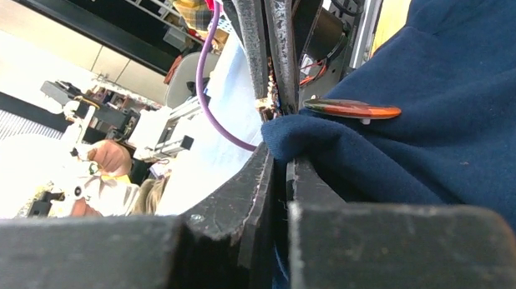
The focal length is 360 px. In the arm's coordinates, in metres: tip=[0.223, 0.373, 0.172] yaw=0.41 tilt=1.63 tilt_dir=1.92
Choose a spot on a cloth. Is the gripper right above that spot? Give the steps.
Cloth: pixel (457, 72)
Going straight down, the gripper lands at: (457, 241)
Offset right in the image: about 0.041 m
Offset up in the image: about 0.119 m
Image right, in the arm's axes = (cos(yaw), sin(yaw)) = (cos(0.41), sin(0.41)) = (0.917, 0.399)
Image up, in the arm's axes = (-sin(yaw), cos(yaw)) = (-0.399, 0.917)
Move = offset right * image right + offset up * image up = 0.041 * (0.917, 0.399) + 0.119 * (-0.399, 0.917) = (-0.010, 0.125) m
Target = tip + move = (0.223, 0.373) + (-0.010, 0.125) = (0.213, 0.498) m
Distance to move = sqrt((-0.010)^2 + 0.125^2) = 0.125 m
Lined up (within 0.02 m)? 0.125 >= 0.02, so no
